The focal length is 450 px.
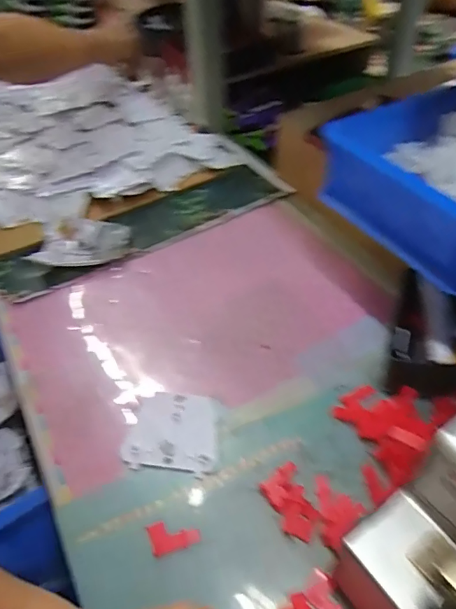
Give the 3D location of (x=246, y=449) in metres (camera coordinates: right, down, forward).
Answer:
(0.016, 0.127, 0.396)

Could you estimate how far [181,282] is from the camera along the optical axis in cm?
54.6

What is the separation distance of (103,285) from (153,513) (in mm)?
283

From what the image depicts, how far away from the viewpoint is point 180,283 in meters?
0.545

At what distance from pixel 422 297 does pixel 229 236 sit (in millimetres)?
264

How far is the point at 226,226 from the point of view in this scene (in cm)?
61.6

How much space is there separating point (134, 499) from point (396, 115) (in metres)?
0.428

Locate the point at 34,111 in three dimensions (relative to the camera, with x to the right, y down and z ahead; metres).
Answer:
(-0.349, -0.347, 0.817)

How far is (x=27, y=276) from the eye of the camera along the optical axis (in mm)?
567

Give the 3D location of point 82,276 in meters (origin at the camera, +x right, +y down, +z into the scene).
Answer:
(-0.180, -0.034, 0.562)

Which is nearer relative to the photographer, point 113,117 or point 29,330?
point 29,330

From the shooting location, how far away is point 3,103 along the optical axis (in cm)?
85.3

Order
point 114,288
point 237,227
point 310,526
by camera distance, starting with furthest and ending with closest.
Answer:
point 237,227 > point 114,288 > point 310,526

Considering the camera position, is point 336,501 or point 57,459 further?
point 57,459

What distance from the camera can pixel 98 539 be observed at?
35.4 centimetres

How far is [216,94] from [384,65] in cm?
43.2

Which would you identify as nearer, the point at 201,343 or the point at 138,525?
the point at 138,525

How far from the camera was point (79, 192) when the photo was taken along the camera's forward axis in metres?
0.641

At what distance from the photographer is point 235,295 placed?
52.5 centimetres

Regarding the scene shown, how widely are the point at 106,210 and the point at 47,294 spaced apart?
6.40 inches

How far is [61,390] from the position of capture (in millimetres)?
453

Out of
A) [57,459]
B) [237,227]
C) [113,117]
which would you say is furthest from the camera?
[113,117]

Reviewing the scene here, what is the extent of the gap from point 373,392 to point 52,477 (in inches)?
11.65
